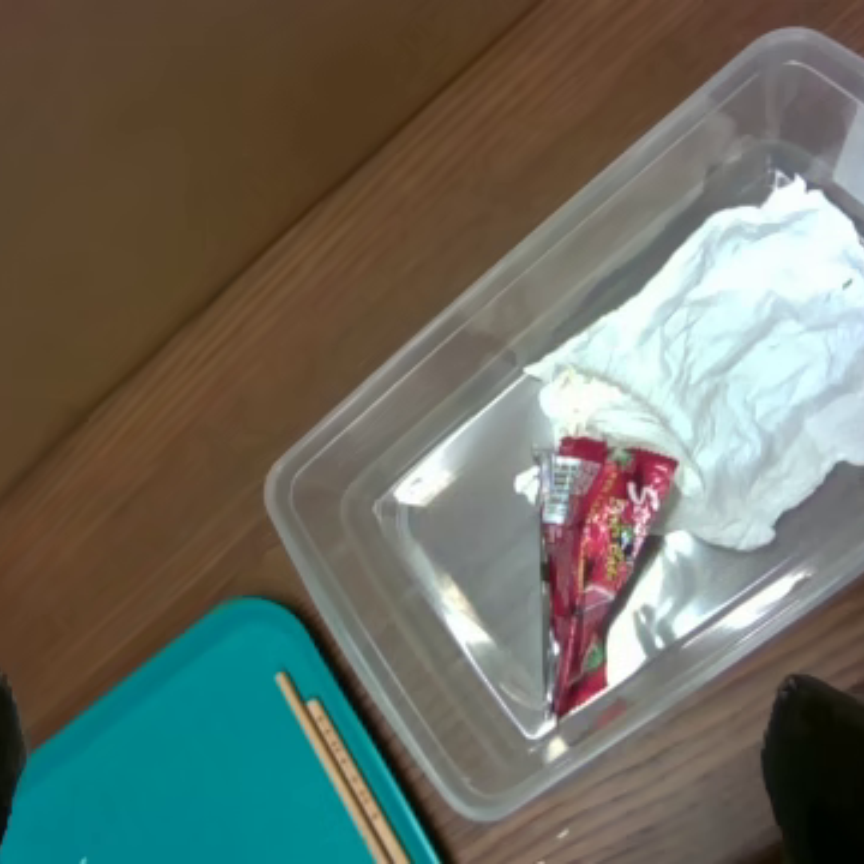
Compared with the teal tray at x=181, y=778, the red wrapper sits to the right in the photo.
The answer for where the teal tray at x=181, y=778 is vertically in the image relative to the red wrapper is down.
